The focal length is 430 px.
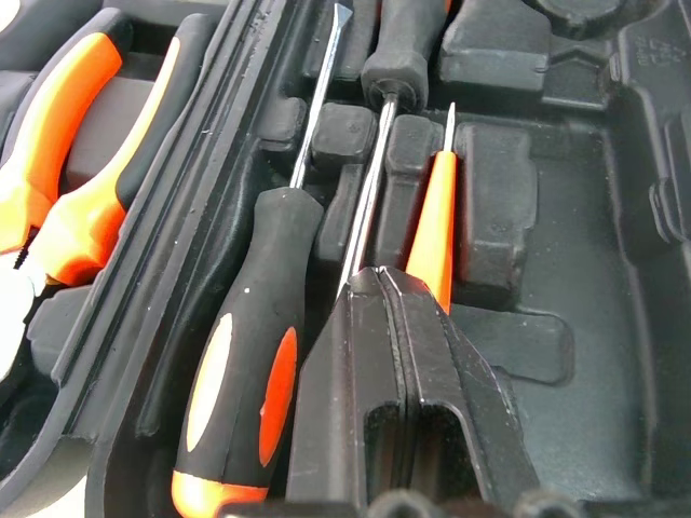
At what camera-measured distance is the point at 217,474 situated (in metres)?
0.085

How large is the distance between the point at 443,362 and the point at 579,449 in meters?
0.068

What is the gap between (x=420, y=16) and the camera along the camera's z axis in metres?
0.140

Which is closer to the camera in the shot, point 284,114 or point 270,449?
point 270,449

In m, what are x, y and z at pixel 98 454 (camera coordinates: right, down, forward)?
(-0.049, 0.039, 0.085)

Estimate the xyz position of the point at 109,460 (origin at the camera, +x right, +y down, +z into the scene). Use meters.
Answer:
(-0.047, 0.040, 0.085)

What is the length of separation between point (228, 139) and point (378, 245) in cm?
5.1

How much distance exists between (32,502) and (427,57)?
6.10 inches

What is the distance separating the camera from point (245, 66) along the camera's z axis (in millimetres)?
130

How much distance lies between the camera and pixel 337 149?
11.9 centimetres

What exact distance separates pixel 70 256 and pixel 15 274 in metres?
0.013

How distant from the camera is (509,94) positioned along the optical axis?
0.135 metres

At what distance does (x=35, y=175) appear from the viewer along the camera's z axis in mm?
113

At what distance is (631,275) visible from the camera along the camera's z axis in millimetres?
121

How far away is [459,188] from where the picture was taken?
11.5 cm

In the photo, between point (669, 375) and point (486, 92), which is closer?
point (669, 375)

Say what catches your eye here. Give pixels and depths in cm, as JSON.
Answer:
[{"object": "long steel shaft", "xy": [373, 173], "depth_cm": 11.8}]
